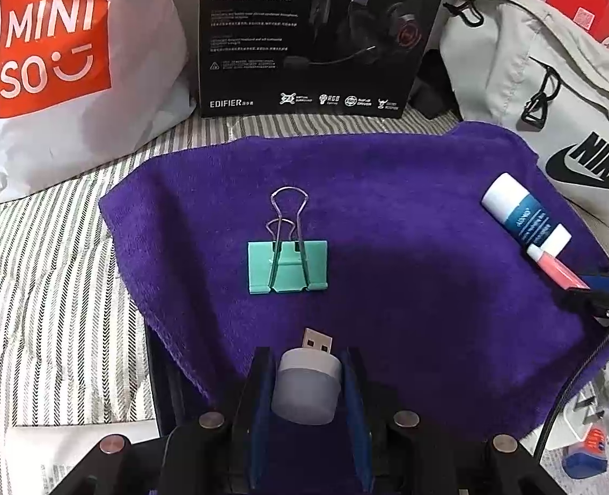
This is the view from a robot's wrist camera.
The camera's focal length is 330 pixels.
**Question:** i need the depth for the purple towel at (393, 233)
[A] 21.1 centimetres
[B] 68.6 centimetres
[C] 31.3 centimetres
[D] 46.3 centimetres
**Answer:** A

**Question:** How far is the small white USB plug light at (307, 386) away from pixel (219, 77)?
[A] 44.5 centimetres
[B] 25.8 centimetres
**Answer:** B

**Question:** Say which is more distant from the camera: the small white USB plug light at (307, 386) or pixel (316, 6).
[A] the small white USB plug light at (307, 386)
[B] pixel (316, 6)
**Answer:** B

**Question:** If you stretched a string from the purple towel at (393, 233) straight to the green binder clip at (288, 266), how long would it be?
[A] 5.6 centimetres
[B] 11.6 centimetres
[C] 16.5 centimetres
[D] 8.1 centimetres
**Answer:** D

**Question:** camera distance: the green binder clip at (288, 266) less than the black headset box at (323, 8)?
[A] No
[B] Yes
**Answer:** B

